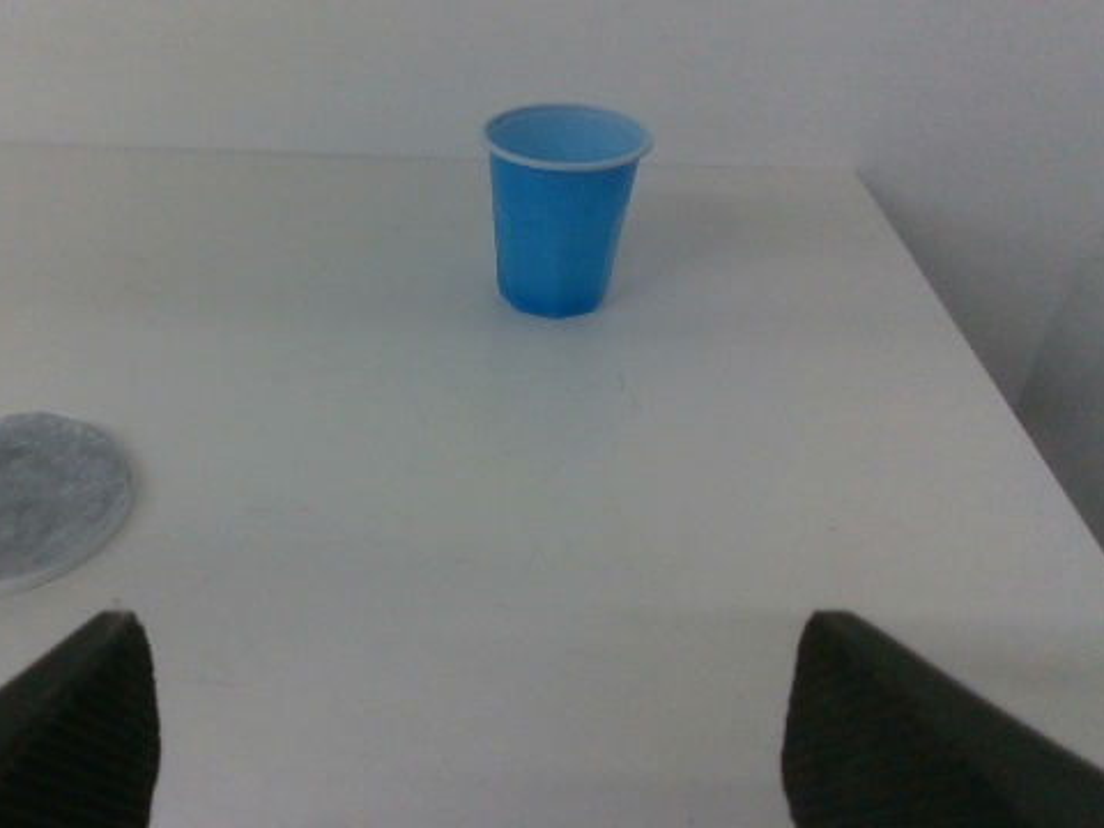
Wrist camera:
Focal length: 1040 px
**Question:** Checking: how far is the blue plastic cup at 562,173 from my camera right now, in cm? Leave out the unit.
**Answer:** 41.2

